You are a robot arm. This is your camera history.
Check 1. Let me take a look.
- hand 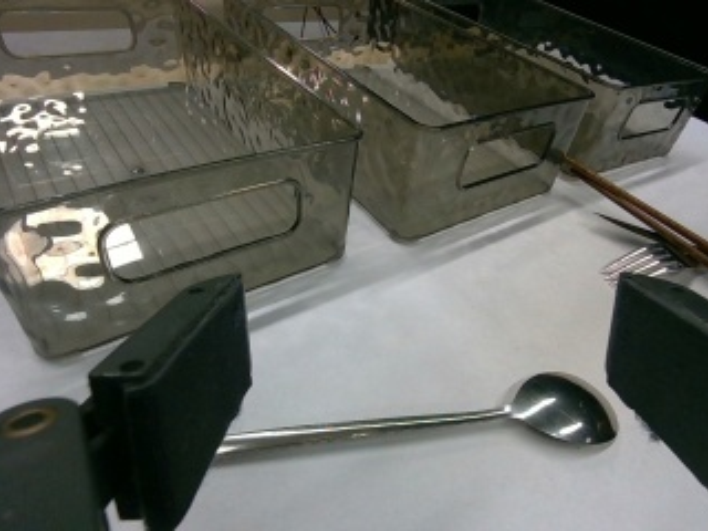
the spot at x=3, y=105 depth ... 0.36 metres
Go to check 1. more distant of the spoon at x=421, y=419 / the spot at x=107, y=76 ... the spot at x=107, y=76
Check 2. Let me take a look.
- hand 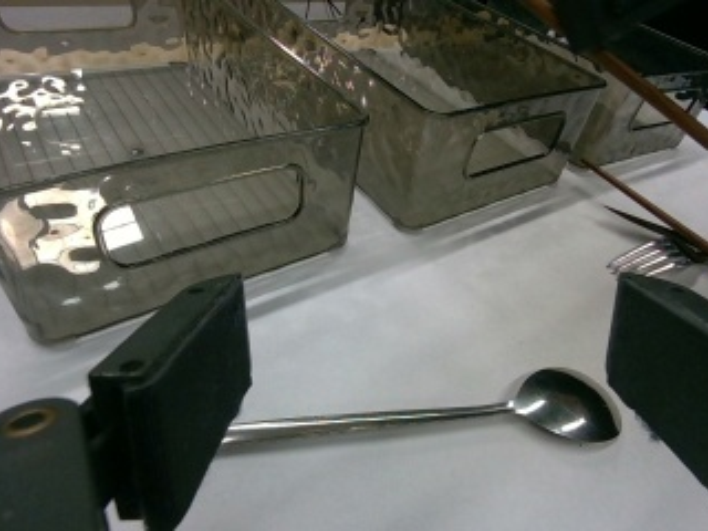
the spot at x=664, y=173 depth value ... 0.38 metres
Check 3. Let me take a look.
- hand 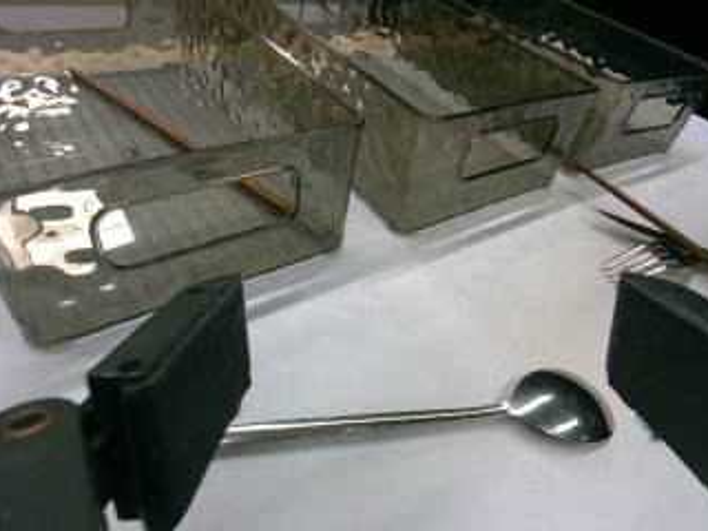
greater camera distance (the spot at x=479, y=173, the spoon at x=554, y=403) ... the spot at x=479, y=173
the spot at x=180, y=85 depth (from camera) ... 0.39 metres
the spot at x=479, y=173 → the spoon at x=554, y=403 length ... 0.15 metres
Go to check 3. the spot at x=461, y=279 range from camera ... 0.26 metres
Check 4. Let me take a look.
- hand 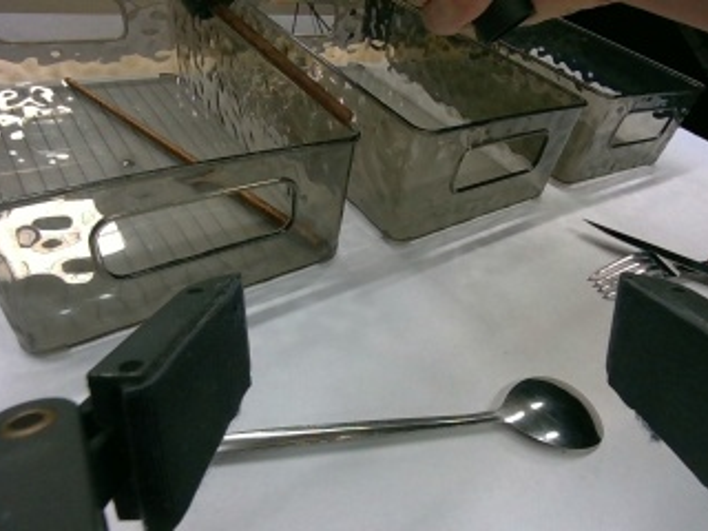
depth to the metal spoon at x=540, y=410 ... 0.21 metres
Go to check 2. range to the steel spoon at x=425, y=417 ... 0.19 metres
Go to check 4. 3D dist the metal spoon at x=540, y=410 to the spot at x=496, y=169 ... 0.17 metres
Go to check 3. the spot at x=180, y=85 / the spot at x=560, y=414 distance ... 0.36 metres
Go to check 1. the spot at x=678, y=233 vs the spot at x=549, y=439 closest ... the spot at x=549, y=439
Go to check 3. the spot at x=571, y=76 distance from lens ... 0.31 metres
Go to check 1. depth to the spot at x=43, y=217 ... 0.17 metres
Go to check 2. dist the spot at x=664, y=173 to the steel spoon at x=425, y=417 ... 0.33 metres
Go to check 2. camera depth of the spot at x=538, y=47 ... 0.33 metres
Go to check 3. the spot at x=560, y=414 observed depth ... 0.20 metres
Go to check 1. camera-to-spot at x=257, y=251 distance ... 0.23 metres
